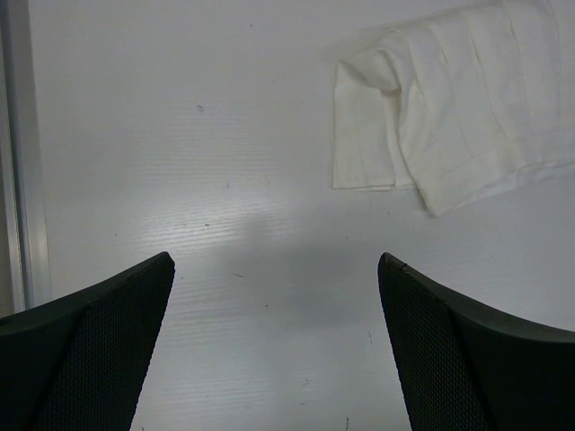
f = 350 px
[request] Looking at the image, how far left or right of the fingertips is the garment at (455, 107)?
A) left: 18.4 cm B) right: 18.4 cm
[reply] B
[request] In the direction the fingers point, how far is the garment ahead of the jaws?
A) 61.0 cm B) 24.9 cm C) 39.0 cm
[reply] B
